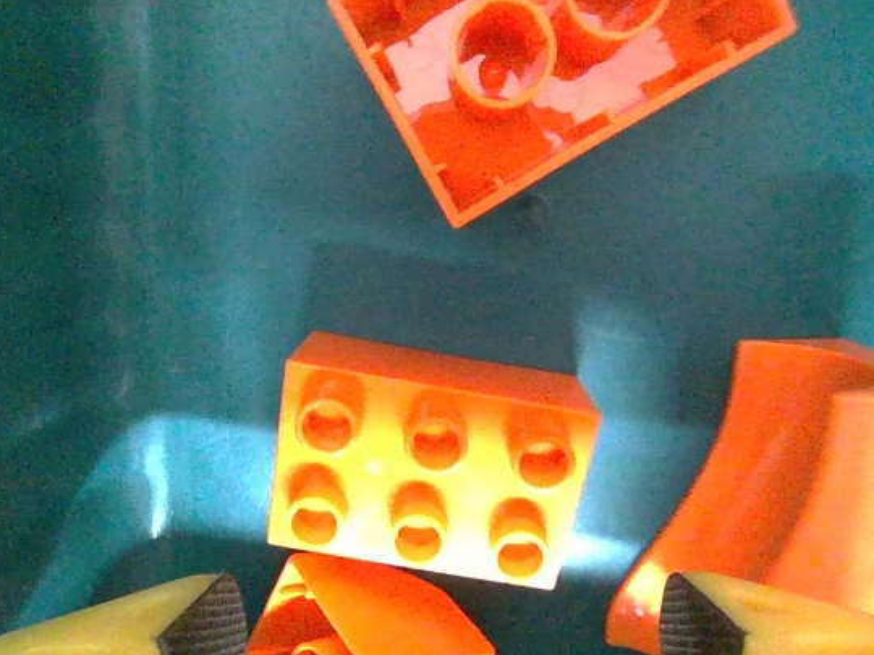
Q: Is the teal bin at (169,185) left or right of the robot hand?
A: I'm going with left.
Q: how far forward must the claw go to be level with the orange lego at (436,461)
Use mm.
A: Approximately 10 millimetres.
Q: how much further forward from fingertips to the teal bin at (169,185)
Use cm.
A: It's 3.7 centimetres.
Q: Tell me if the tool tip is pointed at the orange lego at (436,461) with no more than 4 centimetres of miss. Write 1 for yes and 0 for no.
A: 1
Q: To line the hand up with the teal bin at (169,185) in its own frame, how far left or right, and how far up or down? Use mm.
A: It's 46 millimetres left and 55 millimetres up in the gripper's frame.
